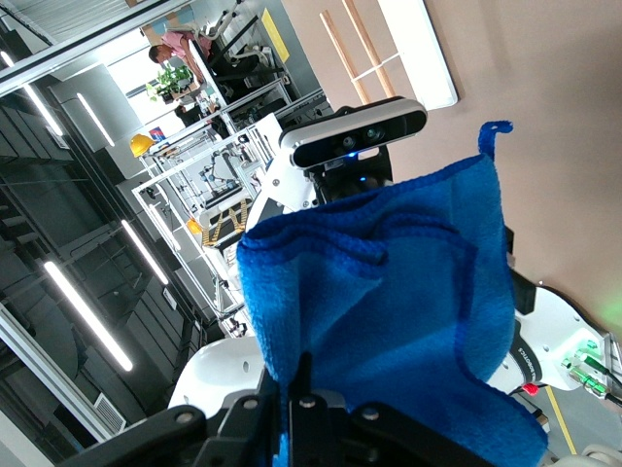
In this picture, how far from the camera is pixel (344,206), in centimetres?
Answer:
15.2cm.
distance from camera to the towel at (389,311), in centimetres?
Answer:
16.1cm.
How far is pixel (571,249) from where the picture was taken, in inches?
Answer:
24.0in.
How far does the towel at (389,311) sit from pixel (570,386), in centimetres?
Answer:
77.8cm.
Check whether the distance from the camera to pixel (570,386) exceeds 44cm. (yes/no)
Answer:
Yes.
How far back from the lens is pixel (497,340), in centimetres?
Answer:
17.8cm.
